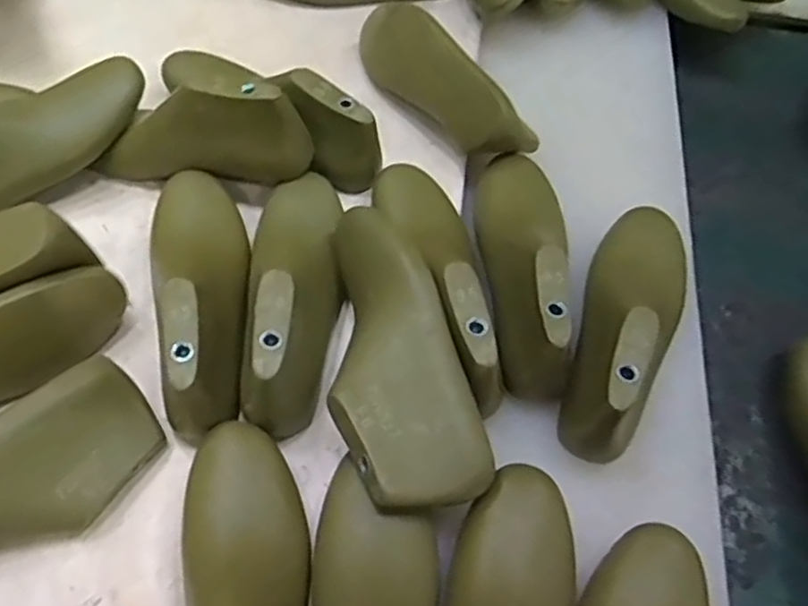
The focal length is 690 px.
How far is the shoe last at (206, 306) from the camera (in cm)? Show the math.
Opposite edges: (194, 170), (194, 444)
Real size ≈ 22.9 cm
Size in pixels = 444 - 170 = 274 px
Depth = focal length × real size / size in pixels = 690 × 22.9 / 274 = 57.7 cm
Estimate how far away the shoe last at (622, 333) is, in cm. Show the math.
Opposite edges: (651, 206), (597, 463)
Real size ≈ 21.7 cm
Size in pixels = √((651 - 597)² + (463 - 206)²) = 263 px
Depth = focal length × real size / size in pixels = 690 × 21.7 / 263 = 56.9 cm
